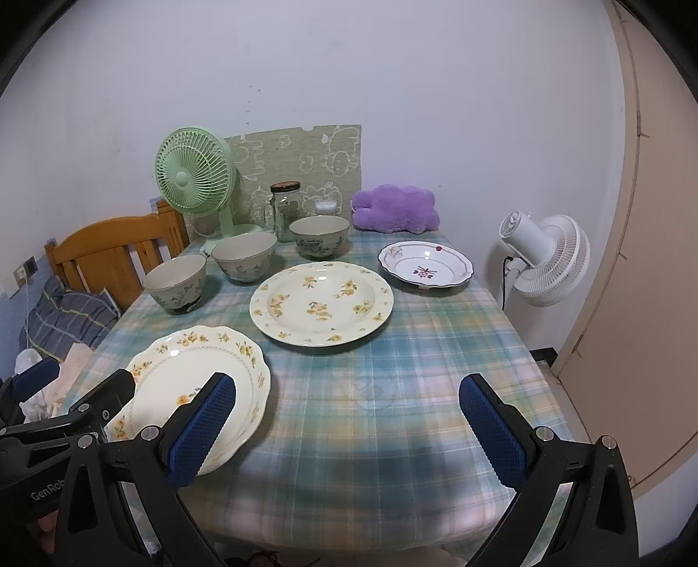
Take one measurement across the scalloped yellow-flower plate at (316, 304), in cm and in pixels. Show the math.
Real size ≈ 20.5 cm
Edge pixels: (249, 311), (393, 296)
Size in pixels = √((393 − 249)² + (311 − 296)²) = 145 px
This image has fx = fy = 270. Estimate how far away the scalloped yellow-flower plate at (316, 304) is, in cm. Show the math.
Depth = focal length × real size / size in pixels = 270 × 20.5 / 145 = 38.2 cm
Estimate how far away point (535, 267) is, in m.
0.62
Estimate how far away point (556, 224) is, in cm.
58.1
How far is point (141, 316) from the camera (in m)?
0.40
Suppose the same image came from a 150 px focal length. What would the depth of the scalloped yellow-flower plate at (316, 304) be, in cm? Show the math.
Depth = focal length × real size / size in pixels = 150 × 20.5 / 145 = 21.2 cm
